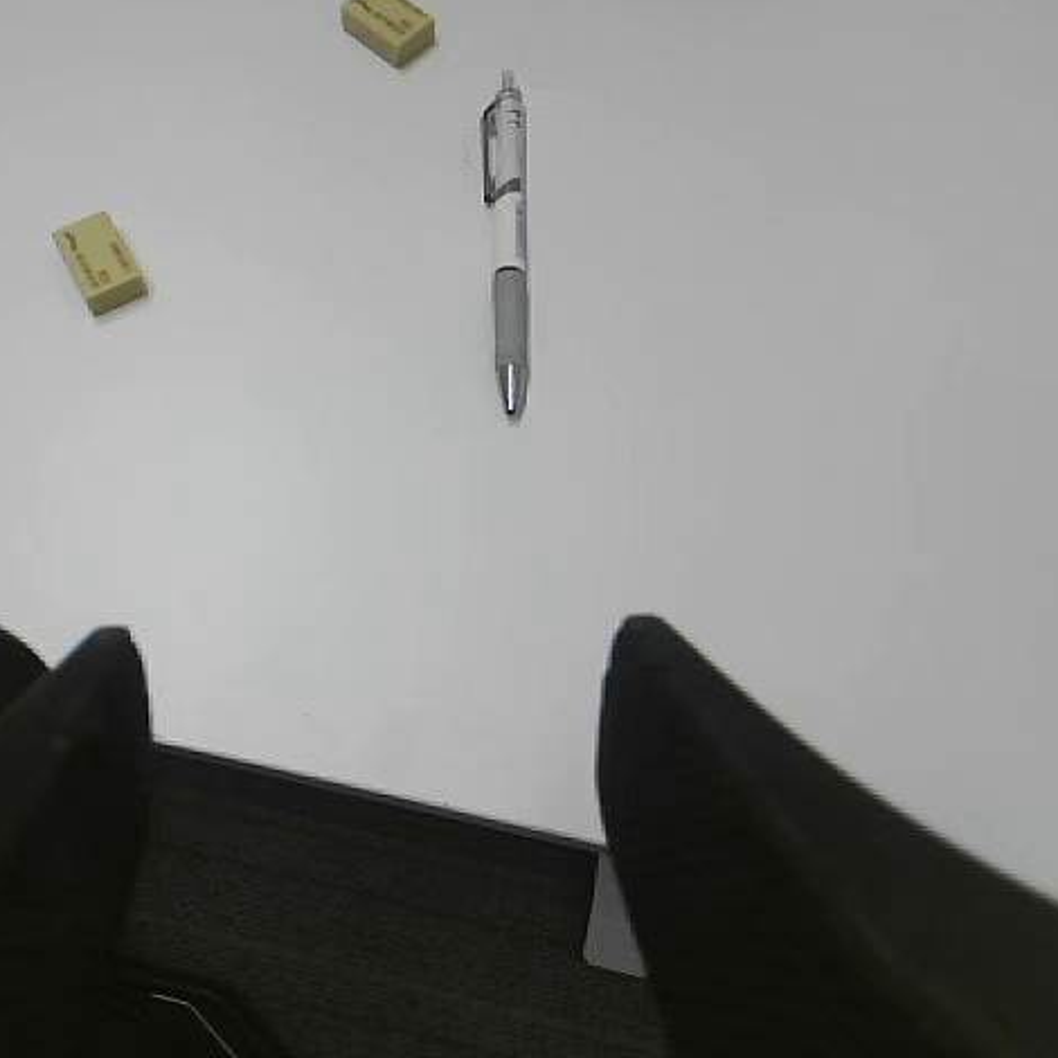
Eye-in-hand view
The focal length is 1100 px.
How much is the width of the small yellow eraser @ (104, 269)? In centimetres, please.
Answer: It's about 2cm across.
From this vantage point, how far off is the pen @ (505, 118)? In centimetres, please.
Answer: Somewhere near 41cm.
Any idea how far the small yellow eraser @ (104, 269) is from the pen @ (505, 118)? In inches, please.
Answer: roughly 6in
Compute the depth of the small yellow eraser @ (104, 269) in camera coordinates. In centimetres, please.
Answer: Estimated at 39cm.
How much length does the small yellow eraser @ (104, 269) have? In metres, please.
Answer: My estimate is 0.03m.
